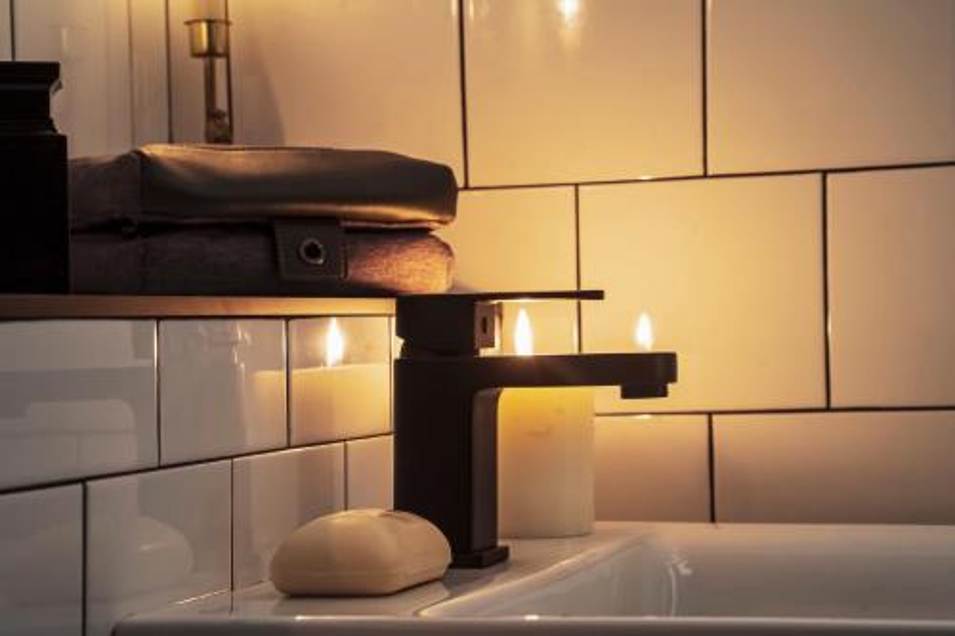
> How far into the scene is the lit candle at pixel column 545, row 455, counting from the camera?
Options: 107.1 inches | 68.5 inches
68.5 inches
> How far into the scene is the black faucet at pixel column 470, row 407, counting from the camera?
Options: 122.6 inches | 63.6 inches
63.6 inches
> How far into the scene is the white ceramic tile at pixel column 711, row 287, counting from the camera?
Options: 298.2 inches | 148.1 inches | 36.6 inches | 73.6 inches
73.6 inches
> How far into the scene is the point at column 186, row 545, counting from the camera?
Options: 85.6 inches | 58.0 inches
58.0 inches
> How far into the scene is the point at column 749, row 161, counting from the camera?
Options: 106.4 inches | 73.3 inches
73.3 inches
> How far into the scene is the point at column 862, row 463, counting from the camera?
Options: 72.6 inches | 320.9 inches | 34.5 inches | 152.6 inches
72.6 inches
